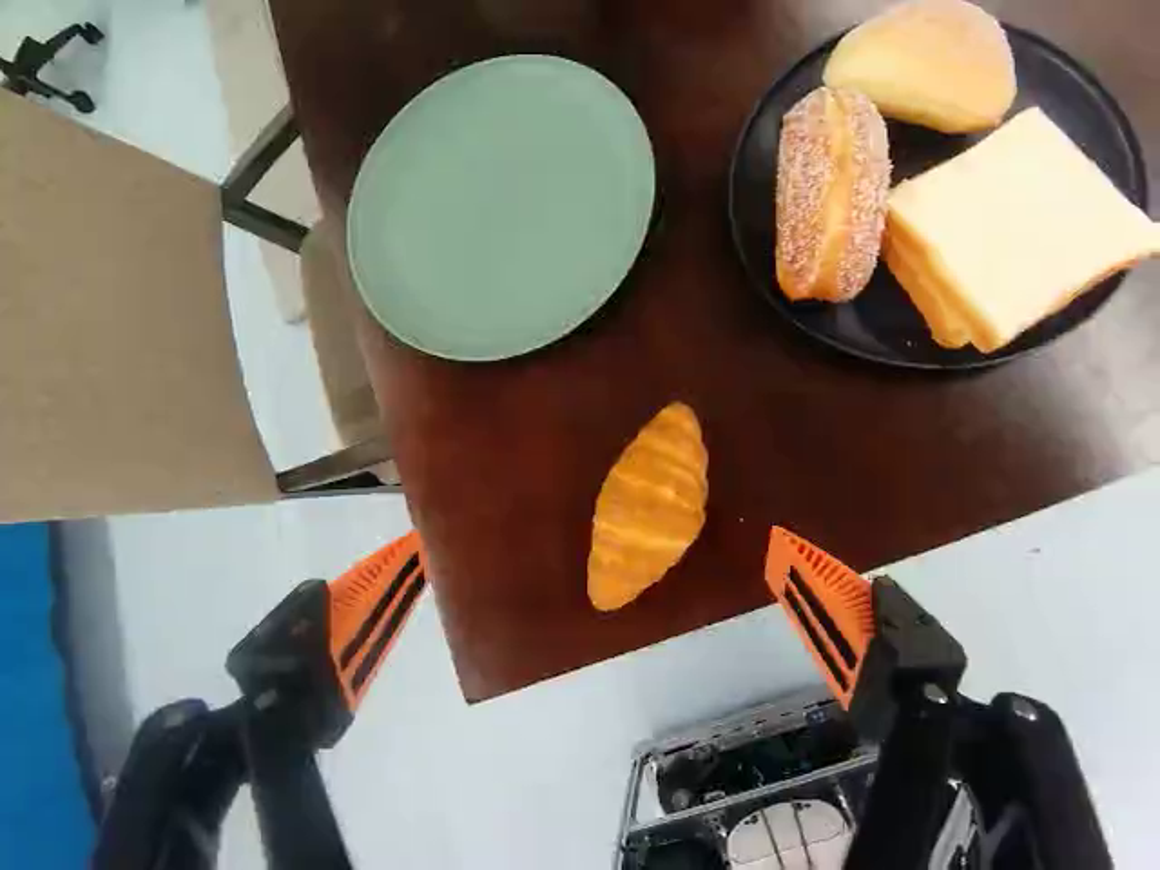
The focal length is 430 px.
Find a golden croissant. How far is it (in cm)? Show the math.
Location: (651, 508)
Endpoints: (600, 610), (697, 415)
Size in the image = √((697 − 600)² + (610 − 415)²) = 218 px
Real size ≈ 14.3 cm
Distance = focal length × real size ÷ size in the image = 430 × 14.3 ÷ 218 = 28.2 cm
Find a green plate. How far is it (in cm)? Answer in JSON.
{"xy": [501, 209], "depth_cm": 35.0}
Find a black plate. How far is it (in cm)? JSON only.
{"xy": [907, 347], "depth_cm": 28.3}
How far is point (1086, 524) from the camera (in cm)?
84.8
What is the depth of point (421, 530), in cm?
34.2
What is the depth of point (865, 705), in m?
0.117
